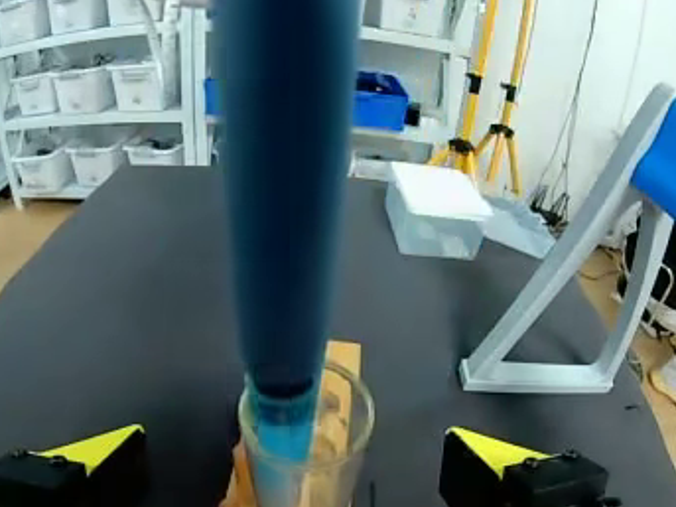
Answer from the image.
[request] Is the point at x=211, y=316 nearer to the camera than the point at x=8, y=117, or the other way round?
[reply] point at x=211, y=316
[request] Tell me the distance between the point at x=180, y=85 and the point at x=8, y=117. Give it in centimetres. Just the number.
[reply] 112.9
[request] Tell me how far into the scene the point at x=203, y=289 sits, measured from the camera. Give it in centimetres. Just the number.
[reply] 39.4
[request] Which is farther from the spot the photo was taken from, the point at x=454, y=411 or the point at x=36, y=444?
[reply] point at x=454, y=411
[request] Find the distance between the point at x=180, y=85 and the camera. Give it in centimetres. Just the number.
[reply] 176.6
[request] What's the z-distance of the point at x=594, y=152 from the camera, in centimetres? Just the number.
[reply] 226.4
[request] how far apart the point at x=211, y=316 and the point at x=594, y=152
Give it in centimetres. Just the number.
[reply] 269.9
